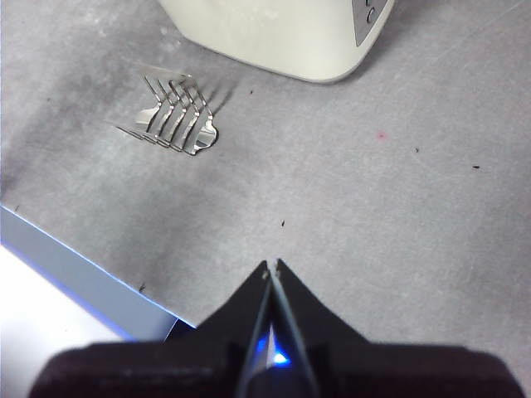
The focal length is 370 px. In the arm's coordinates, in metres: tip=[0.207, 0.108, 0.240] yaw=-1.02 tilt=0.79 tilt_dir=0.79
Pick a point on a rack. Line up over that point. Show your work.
Rack: pixel (176, 116)
Going straight down, the gripper lands at: (330, 330)
Offset right in the image ≈ -0.174 m
Offset up in the image ≈ 0.246 m
Image right, in the arm's axes = (cos(yaw), sin(yaw)) = (cos(-1.02), sin(-1.02)) = (0.523, -0.852)
Image up, in the arm's axes = (-sin(yaw), cos(yaw)) = (0.852, 0.523)
Move = offset right × image right + offset up × image up = -0.174 × (0.523, -0.852) + 0.246 × (0.852, 0.523) = (0.119, 0.277) m
Goal = tip + move = (0.207, 0.108) + (0.119, 0.277) = (0.326, 0.385) m
Length of the move = √(0.119² + 0.277²) = 0.301 m
Already lined up (within 0.02 m)? 0.301 ≥ 0.02, so no
